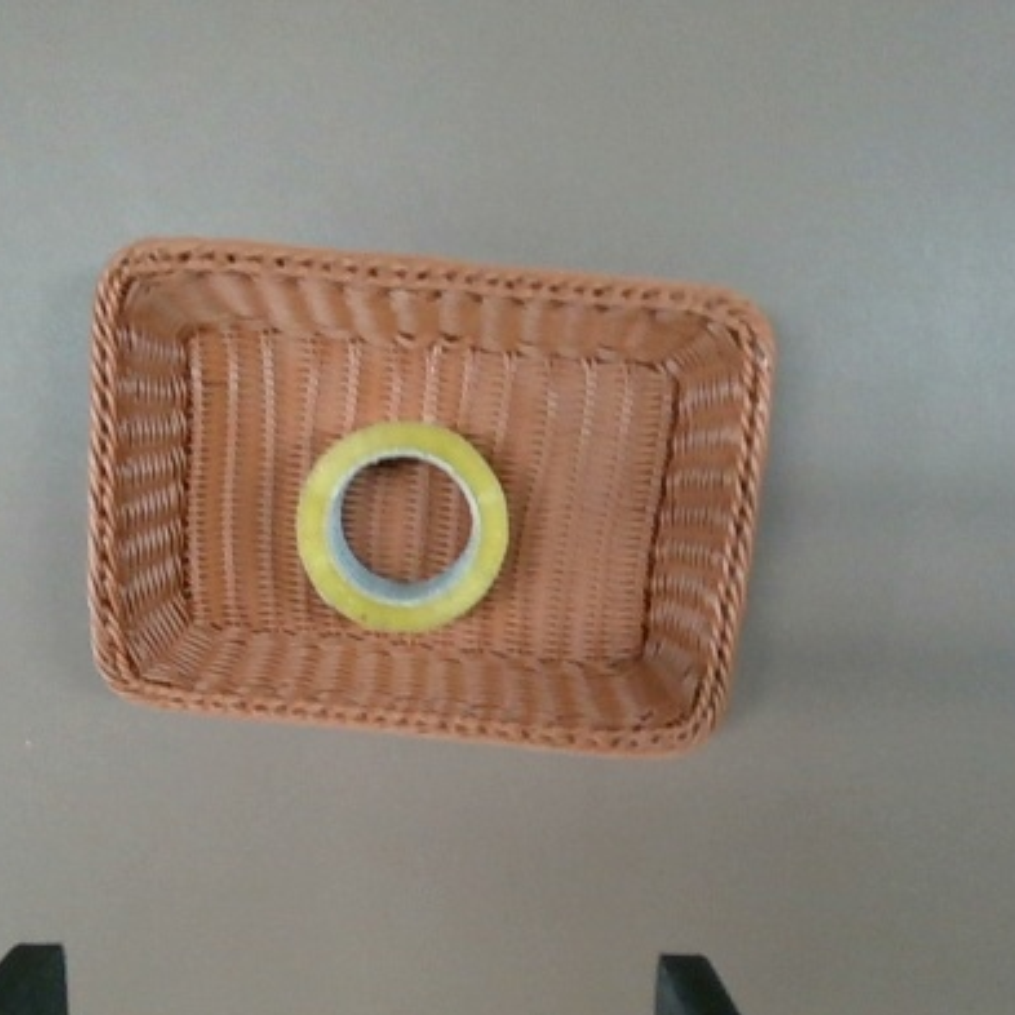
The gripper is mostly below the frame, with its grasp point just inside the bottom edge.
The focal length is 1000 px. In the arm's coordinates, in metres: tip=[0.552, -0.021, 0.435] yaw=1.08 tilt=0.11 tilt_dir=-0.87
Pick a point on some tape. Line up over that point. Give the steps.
Tape: at (380, 605)
Where the gripper would land: (436, 611)
Gap right in the picture: about -0.030 m
Gap up in the picture: about 0.005 m
Picture right, in the arm's axes = (cos(yaw), sin(yaw)) = (cos(1.08), sin(1.08)) = (0.471, 0.882)
Picture up, in the arm's axes = (-sin(yaw), cos(yaw)) = (-0.882, 0.471)
Move = gap right * picture right + gap up * picture up = -0.030 * (0.471, 0.882) + 0.005 * (-0.882, 0.471) = (-0.019, -0.024) m
Target = tip + move = (0.552, -0.021) + (-0.019, -0.024) = (0.533, -0.045) m
Distance to move = sqrt((-0.019)^2 + (-0.024)^2) = 0.031 m
Lined up already (within 0.02 m)? 0.031 >= 0.02, so no
